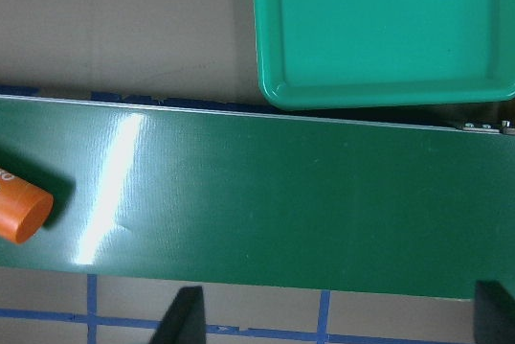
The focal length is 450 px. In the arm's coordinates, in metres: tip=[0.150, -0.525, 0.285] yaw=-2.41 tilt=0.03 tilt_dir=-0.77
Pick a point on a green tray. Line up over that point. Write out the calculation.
Green tray: at (390, 4)
Spot straight below the gripper: (318, 179)
Gap right in the image ≈ 0.072 m
Gap up in the image ≈ 0.156 m
Image right, in the arm's axes = (cos(yaw), sin(yaw)) = (cos(-2.41), sin(-2.41)) = (-0.744, -0.668)
Image up, in the arm's axes = (-sin(yaw), cos(yaw)) = (0.668, -0.744)
Move = gap right × image right + gap up × image up = 0.072 × (-0.744, -0.668) + 0.156 × (0.668, -0.744) = (0.051, -0.164) m
New position = tip + move = (0.150, -0.525) + (0.051, -0.164) = (0.201, -0.689) m
Distance to move = √(0.051² + (-0.164)²) = 0.172 m
Lined up to begin with (within 0.02 m)? 0.172 ≥ 0.02, so no
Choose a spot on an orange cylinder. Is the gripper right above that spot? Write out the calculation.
Orange cylinder: at (24, 205)
Spot straight below the gripper: (318, 179)
Gap right in the image ≈ -0.239 m
Gap up in the image ≈ -0.012 m
Image right, in the arm's axes = (cos(yaw), sin(yaw)) = (cos(-2.41), sin(-2.41)) = (-0.744, -0.668)
Image up, in the arm's axes = (-sin(yaw), cos(yaw)) = (0.668, -0.744)
Move = gap right × image right + gap up × image up = -0.239 × (-0.744, -0.668) + (-0.012) × (0.668, -0.744) = (0.170, 0.169) m
New position = tip + move = (0.150, -0.525) + (0.170, 0.169) = (0.320, -0.356) m
Distance to move = √(0.170² + 0.169²) = 0.240 m
Lined up (within 0.02 m)? 0.240 ≥ 0.02, so no
